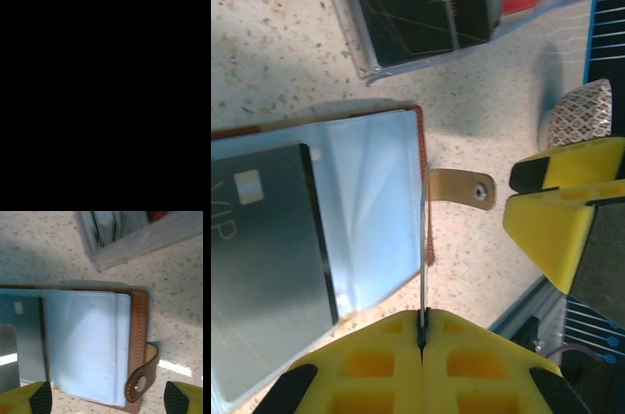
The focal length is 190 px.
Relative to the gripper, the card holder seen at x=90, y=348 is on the left.
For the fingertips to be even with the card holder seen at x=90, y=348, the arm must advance 6.0 centimetres.
